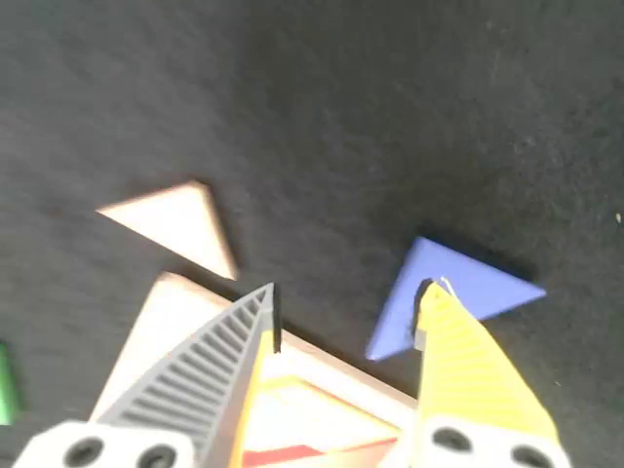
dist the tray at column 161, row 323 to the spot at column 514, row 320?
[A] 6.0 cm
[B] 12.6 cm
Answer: B
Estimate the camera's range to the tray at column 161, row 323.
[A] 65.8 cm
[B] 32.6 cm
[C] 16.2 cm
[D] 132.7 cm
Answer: C
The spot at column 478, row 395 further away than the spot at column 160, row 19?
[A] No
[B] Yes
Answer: A
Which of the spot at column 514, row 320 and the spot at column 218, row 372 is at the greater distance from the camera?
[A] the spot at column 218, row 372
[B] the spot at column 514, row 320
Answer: B
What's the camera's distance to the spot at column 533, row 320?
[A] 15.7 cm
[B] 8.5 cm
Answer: A
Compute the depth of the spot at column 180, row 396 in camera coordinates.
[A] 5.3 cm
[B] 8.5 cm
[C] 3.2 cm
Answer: B
